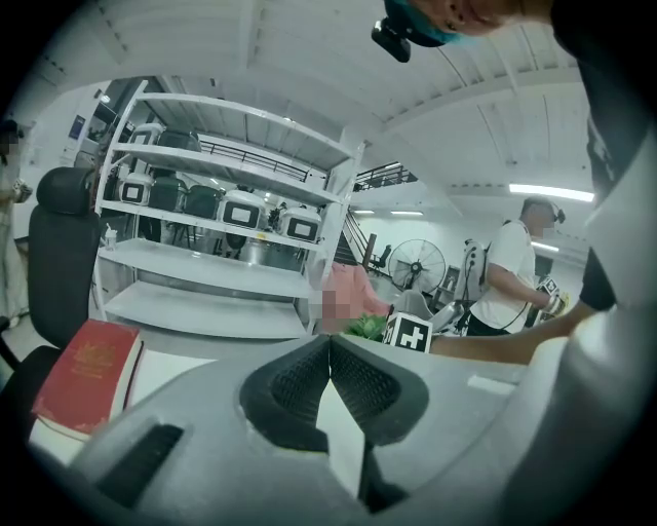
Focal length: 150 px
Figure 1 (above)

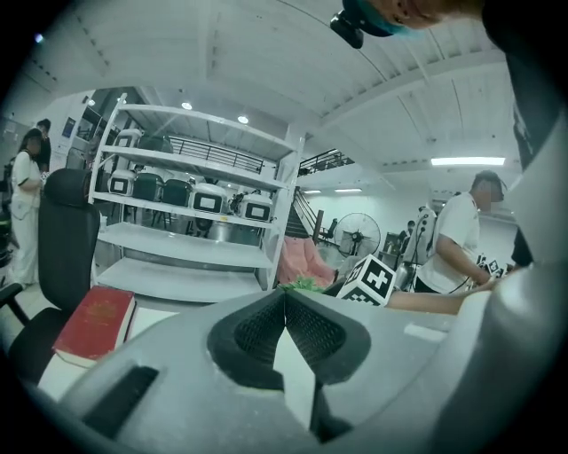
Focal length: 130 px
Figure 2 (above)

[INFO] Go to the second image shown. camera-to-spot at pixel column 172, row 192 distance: 1.06 m.
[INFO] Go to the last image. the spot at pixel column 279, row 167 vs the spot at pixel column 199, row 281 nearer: The spot at pixel column 199, row 281.
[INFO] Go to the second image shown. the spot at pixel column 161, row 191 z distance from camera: 1.01 m.
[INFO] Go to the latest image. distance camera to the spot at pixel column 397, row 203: 3.47 m.
